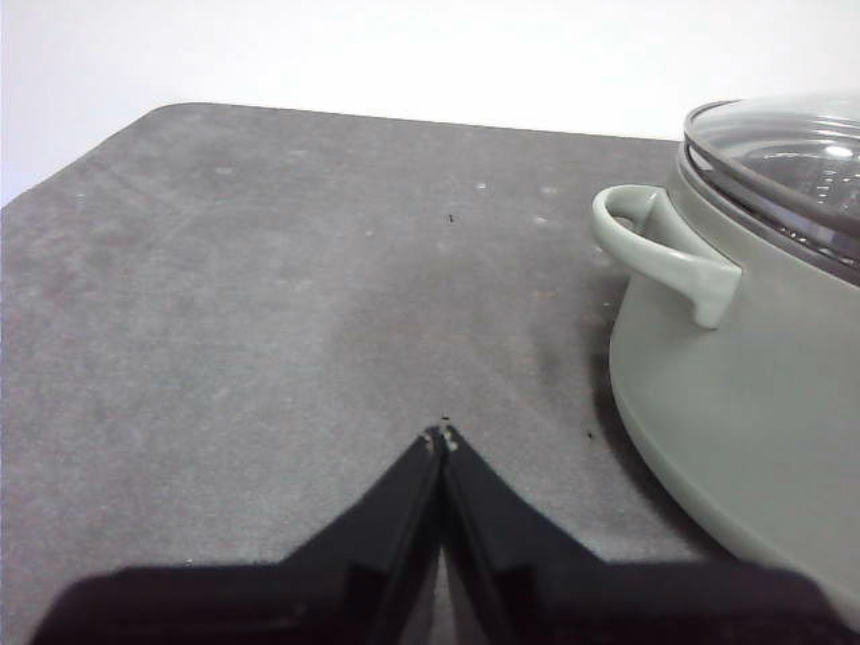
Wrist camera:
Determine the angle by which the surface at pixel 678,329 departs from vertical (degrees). 4°
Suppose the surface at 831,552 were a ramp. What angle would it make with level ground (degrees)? 87°
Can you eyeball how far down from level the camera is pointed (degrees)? 34°
